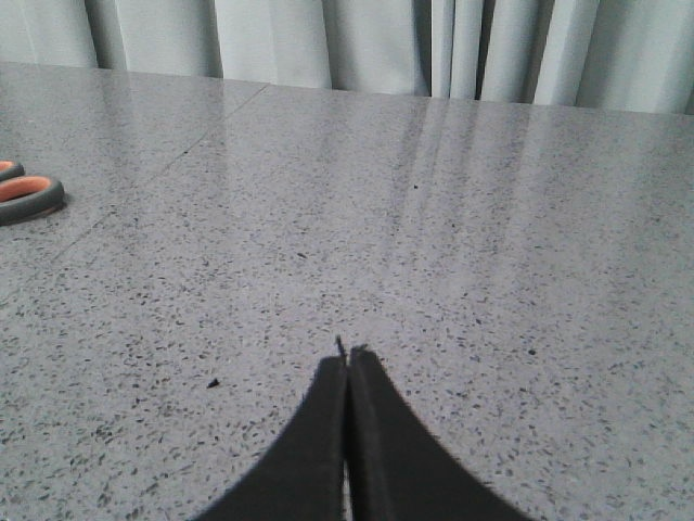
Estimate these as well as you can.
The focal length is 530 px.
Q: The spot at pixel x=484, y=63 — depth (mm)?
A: 591 mm
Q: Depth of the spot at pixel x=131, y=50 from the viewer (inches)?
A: 24.4 in
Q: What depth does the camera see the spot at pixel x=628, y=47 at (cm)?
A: 56.1 cm
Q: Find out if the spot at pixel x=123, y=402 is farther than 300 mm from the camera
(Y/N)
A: N
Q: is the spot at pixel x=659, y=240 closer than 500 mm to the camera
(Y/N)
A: Y
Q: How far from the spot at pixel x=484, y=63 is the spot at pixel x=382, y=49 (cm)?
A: 11.5 cm
